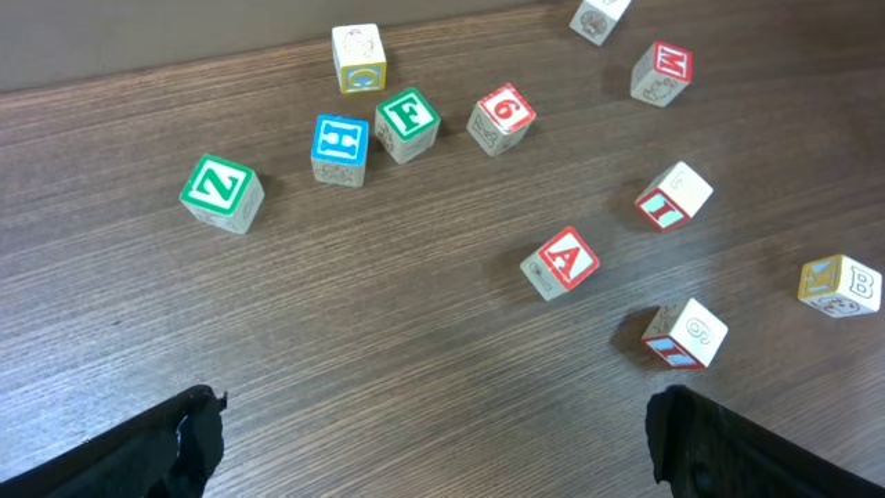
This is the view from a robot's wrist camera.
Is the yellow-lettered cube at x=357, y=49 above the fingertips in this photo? yes
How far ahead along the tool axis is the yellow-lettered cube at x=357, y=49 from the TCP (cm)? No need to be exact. 24 centimetres
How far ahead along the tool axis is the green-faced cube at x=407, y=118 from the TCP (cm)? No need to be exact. 21 centimetres
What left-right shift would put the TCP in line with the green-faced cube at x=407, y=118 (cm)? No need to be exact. left 2 centimetres
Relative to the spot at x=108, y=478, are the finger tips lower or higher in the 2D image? higher
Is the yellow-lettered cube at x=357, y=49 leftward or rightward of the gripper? left
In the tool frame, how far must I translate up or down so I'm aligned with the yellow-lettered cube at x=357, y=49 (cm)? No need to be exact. up 6 centimetres
